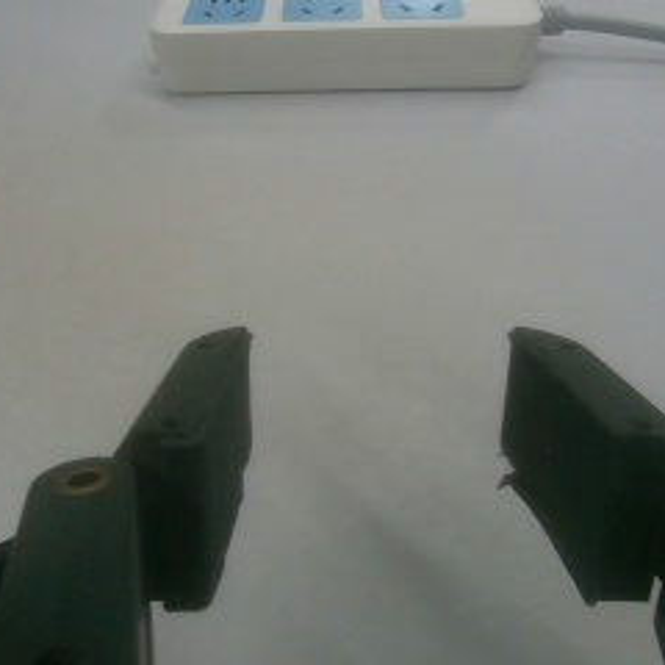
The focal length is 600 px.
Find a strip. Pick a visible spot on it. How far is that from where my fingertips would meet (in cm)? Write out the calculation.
Where the fingertips would meet: at (373, 367), depth ~ 11.2 cm
Strip: at (344, 48), depth ~ 25.3 cm
Forward = object depth - fingertip depth = 25.3 - 11.2 = 14.1 cm
Right of the fingertips ~ -0.1 cm
Down from the fingertips ~ -12.6 cm
Straight-line distance = sqrt(forward**2 + right**2 + down**2) = sqrt(14.1**2 + (-0.1)**2 + (-12.6)**2) = 18.9 cm
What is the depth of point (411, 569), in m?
0.14
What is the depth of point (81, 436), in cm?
15.9
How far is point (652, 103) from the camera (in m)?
0.26
